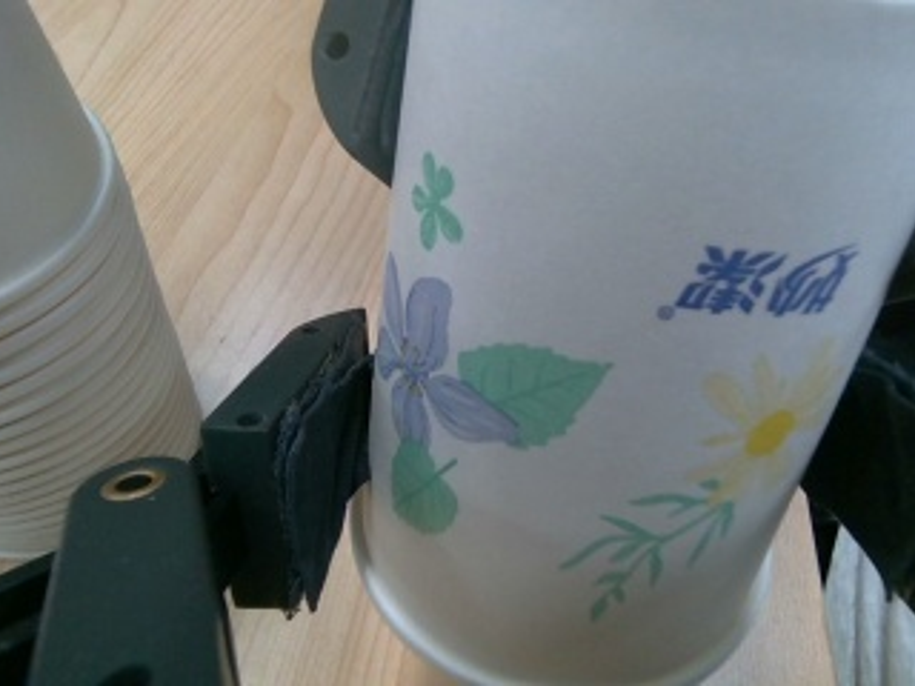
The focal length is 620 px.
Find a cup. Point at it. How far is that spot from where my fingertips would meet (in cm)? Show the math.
Where the fingertips would meet: at (570, 354), depth ≈ 11.2 cm
Cup: at (624, 327), depth ≈ 5.9 cm
Forward = object depth - fingertip depth = 5.9 - 11.2 = -5.3 cm
Right of the fingertips ≈ 0.1 cm
Down from the fingertips ≈ -0.3 cm
Straight-line distance = sqrt(forward^2 + right^2 + down^2) = sqrt((-5.3)^2 + 0.1^2 + (-0.3)^2) = 5.3 cm
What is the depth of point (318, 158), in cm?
27.9
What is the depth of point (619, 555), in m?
0.073
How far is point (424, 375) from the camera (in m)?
0.071
